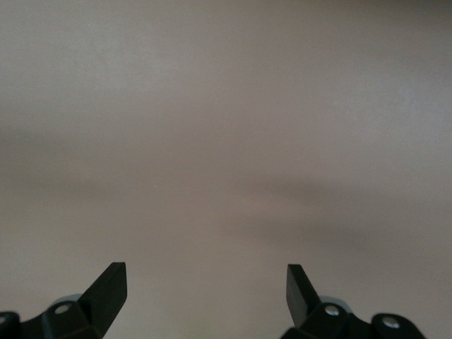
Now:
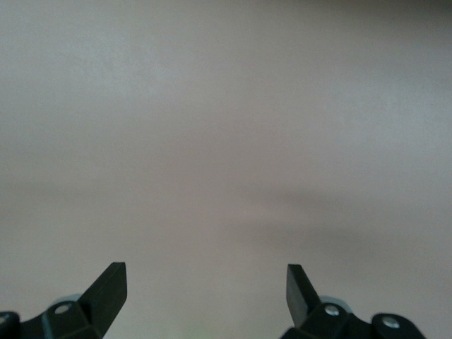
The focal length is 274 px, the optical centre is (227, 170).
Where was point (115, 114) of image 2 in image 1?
[109, 109]
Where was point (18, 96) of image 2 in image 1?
[2, 90]
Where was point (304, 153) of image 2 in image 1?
[313, 152]
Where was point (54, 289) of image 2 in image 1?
[46, 295]
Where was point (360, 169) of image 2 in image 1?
[373, 169]
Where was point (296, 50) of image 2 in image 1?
[306, 39]
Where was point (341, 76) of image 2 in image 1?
[355, 68]
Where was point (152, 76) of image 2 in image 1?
[149, 68]
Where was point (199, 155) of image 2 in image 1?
[200, 154]
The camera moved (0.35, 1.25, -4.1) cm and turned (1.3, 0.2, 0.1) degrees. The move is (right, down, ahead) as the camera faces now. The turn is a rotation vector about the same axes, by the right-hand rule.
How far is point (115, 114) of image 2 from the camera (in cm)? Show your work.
Same point in image 1: (109, 109)
Lens distortion: small
With the camera's turn undone = (109, 109) rotated by (-1.3, -0.2, -0.1) degrees = (108, 116)
Parallax in x = 108 - 115 = -7 px, too small to triangulate
Estimated depth ~ 54.6 cm
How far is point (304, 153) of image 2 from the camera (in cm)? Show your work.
Same point in image 1: (313, 152)
Lens distortion: small
With the camera's turn undone = (313, 152) rotated by (-1.3, -0.2, -0.1) degrees = (312, 158)
Parallax in x = 312 - 304 = 8 px, too small to triangulate
Estimated depth ~ 56.3 cm
